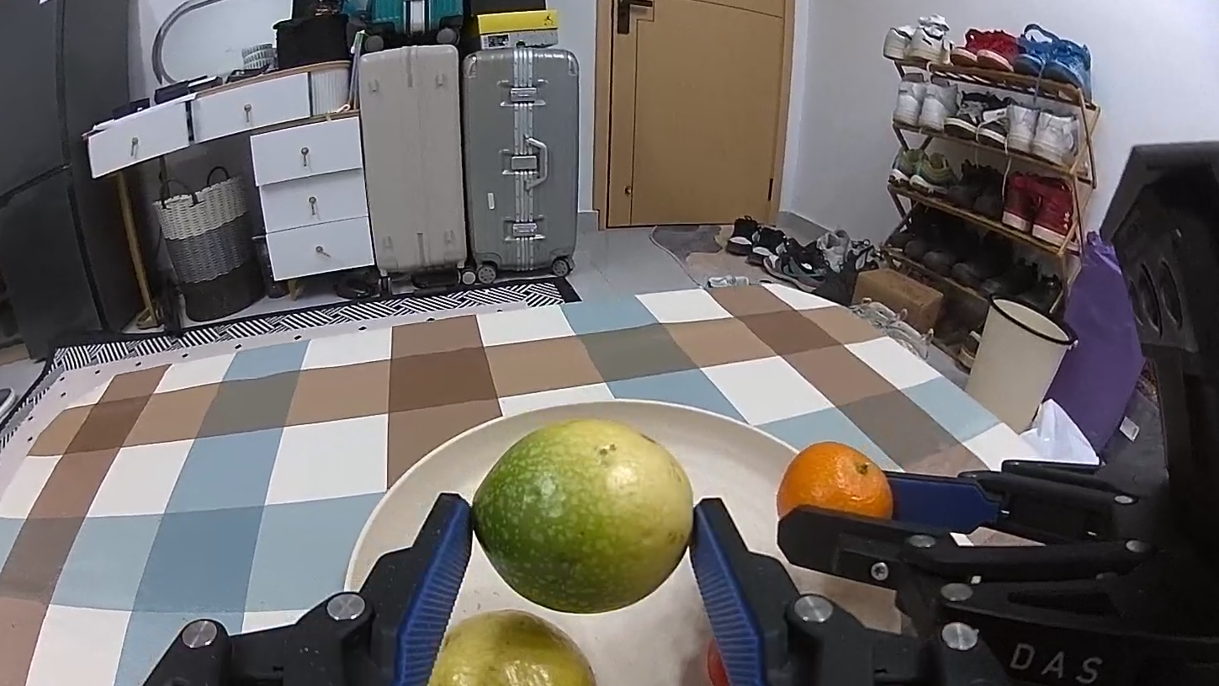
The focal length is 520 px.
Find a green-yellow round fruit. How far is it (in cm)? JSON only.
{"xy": [582, 514], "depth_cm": 10.5}
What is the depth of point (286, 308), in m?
1.55
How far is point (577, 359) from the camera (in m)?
0.35
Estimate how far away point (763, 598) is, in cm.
8.3
